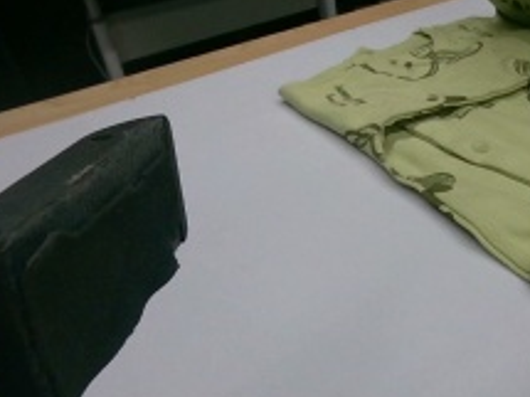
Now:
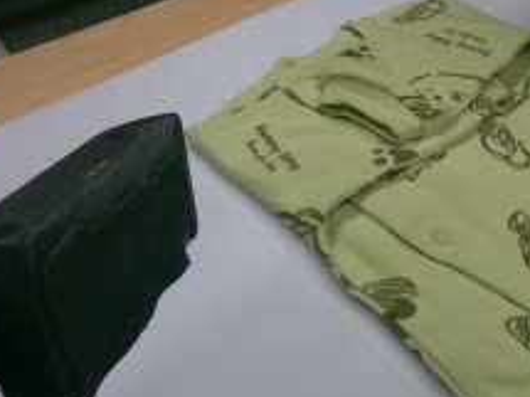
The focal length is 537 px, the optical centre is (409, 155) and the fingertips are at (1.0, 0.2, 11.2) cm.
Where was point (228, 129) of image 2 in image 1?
[313, 88]
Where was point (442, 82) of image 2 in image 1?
[495, 58]
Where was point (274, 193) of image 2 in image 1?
[343, 119]
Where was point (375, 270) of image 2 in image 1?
[422, 169]
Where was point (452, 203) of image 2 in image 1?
[494, 129]
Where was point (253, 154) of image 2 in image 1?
[330, 101]
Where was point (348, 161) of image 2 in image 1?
[405, 99]
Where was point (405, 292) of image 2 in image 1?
[445, 181]
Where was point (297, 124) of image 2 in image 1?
[368, 82]
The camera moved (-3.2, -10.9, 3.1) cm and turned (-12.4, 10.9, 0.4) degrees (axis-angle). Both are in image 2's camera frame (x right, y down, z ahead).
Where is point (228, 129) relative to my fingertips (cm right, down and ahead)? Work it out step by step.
In image 1: (313, 88)
Lens distortion: small
Corrected for the turn = (313, 88) rotated by (12.4, -10.9, -0.4) degrees = (193, -42)
Disparity in y = -42 - 129 = -171 px
Pixels from centre = -42 - 155 = -197 px
Depth = (focal length * move down - pixels from centre * move ahead) / disparity = (537 * (-10.9) - (-197) * 3.1) / (-171) = (-5853.3 - (-610.7)) / (-171) = -5242.6 / (-171) = 30.7 cm
Right of the camera = (x - centre x) * depth / focal length = (228 - 409) * 30.7 / 537 = -10.3 cm
Down from the camera = (y - centre y) * depth / focal length = (129 - 155) * 30.7 / 537 = -1.5 cm
Offset = (right, down, depth) - fingertips = (-10.3, -1.5, 30.7) - (1.0, 0.2, 11.2) = (-11.3, -1.7, 19.5) cm
Would the fingertips close on that exact spot? no
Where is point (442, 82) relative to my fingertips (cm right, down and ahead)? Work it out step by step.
In image 1: (495, 58)
Lens distortion: small
Corrected for the turn = (495, 58) rotated by (12.4, -10.9, -0.4) degrees = (393, -67)
Disparity in y = -67 - 82 = -149 px
Pixels from centre = -67 - 155 = -222 px
Depth = (focal length * move down - pixels from centre * move ahead) / disparity = (537 * (-10.9) - (-222) * 3.1) / (-149) = (-5853.3 - (-688.2)) / (-149) = -5165.1 / (-149) = 34.7 cm
Right of the camera = (x - centre x) * depth / focal length = (442 - 409) * 34.7 / 537 = 2.1 cm
Down from the camera = (y - centre y) * depth / focal length = (82 - 155) * 34.7 / 537 = -4.7 cm
Offset = (right, down, depth) - fingertips = (2.1, -4.7, 34.7) - (1.0, 0.2, 11.2) = (1.1, -4.9, 23.5) cm
Would the fingertips close on that exact spot? no
